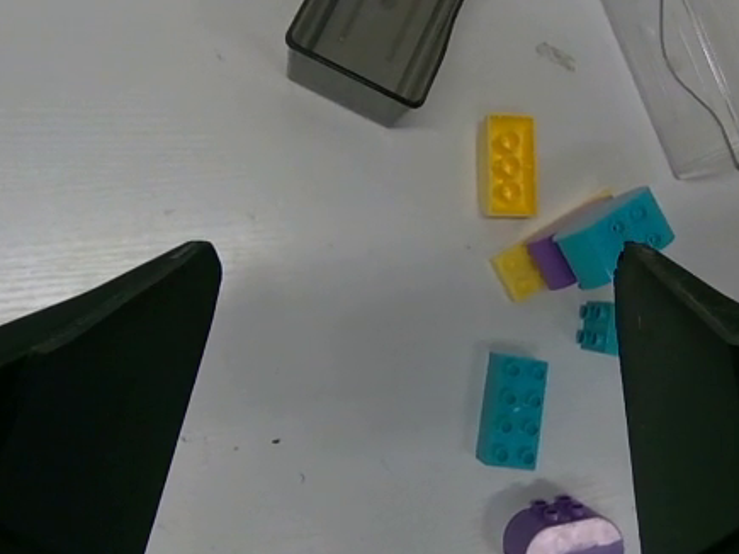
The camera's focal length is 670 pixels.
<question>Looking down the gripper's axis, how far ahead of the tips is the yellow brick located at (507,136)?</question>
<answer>20.7 cm.</answer>
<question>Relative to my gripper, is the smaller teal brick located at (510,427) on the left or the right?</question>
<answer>Right.</answer>
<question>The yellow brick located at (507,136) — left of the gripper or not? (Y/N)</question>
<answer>N.</answer>
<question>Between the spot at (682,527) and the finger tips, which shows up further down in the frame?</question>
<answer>The spot at (682,527).</answer>
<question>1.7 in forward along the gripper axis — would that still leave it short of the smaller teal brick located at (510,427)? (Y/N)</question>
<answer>Y.</answer>
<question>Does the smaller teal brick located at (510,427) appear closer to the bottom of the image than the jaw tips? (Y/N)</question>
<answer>Y.</answer>
